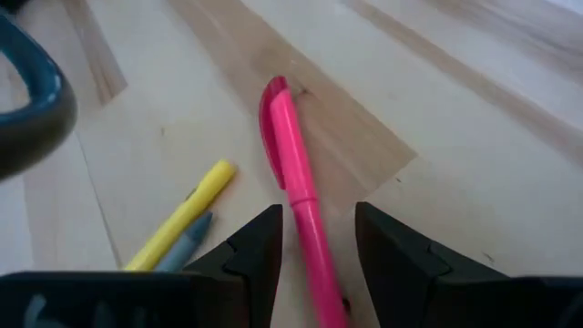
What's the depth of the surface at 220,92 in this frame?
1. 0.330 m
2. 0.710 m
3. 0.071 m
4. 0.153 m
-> 4
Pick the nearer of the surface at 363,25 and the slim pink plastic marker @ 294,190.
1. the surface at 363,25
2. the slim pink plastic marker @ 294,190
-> 2
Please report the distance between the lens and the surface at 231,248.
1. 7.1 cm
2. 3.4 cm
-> 1
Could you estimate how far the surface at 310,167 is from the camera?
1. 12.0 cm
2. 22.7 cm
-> 1
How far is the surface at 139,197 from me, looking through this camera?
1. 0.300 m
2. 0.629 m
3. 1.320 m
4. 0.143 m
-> 4
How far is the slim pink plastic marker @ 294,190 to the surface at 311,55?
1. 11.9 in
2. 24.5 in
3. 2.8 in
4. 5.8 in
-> 3
